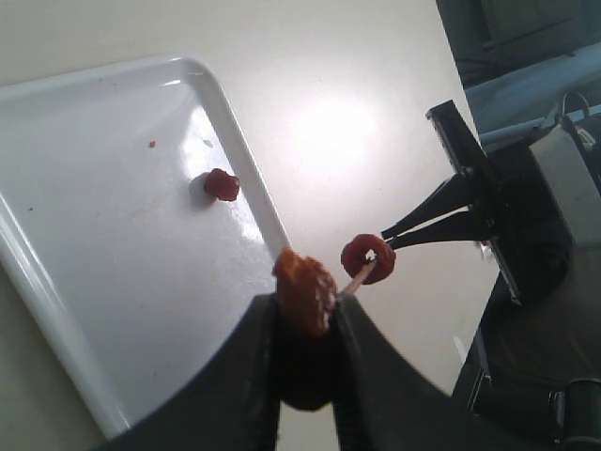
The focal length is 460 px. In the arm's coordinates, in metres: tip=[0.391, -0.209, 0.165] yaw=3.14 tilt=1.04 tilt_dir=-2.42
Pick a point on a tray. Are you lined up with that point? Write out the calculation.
Tray: pixel (56, 309)
Spot straight below the gripper: (8, 325)
Error right in the image ≈ 0.021 m
Error up in the image ≈ 0.008 m
Image right, in the arm's axes = (cos(yaw), sin(yaw)) = (cos(3.14), sin(3.14)) = (-1.000, 0.002)
Image up, in the arm's axes = (-sin(yaw), cos(yaw)) = (-0.002, -1.000)
Move = error right × image right + error up × image up = 0.021 × (-1.000, 0.002) + 0.008 × (-0.002, -1.000) = (-0.021, -0.008) m
Goal = tip + move = (0.391, -0.209) + (-0.021, -0.008) = (0.370, -0.217) m
Length of the move = √((-0.021)² + (-0.008)²) = 0.022 m
Lined up (within 0.02 m)? 0.022 ≥ 0.02, so no
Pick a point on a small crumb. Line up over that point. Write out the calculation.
Small crumb: pixel (151, 143)
Spot straight below the gripper: (8, 325)
Error right in the image ≈ 0.070 m
Error up in the image ≈ 0.118 m
Image right, in the arm's axes = (cos(yaw), sin(yaw)) = (cos(3.14), sin(3.14)) = (-1.000, 0.002)
Image up, in the arm's axes = (-sin(yaw), cos(yaw)) = (-0.002, -1.000)
Move = error right × image right + error up × image up = 0.070 × (-1.000, 0.002) + 0.118 × (-0.002, -1.000) = (-0.070, -0.118) m
Goal = tip + move = (0.391, -0.209) + (-0.070, -0.118) = (0.321, -0.327) m
Length of the move = √((-0.070)² + (-0.118)²) = 0.137 m
Lined up to begin with (within 0.02 m)? 0.137 ≥ 0.02, so no
